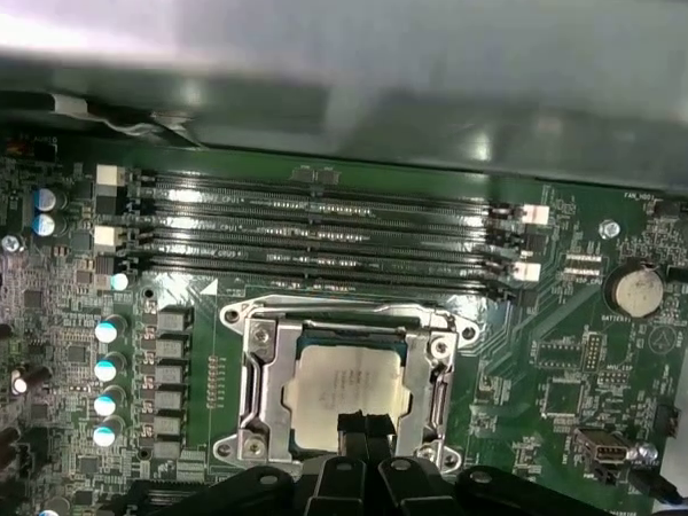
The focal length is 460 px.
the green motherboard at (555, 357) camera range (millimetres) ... 191
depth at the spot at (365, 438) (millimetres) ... 139
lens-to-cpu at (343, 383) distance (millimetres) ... 177
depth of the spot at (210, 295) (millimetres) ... 176
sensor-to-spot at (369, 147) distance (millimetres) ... 147
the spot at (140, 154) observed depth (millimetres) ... 166
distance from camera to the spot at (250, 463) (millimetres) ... 183
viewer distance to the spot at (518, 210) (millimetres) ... 167
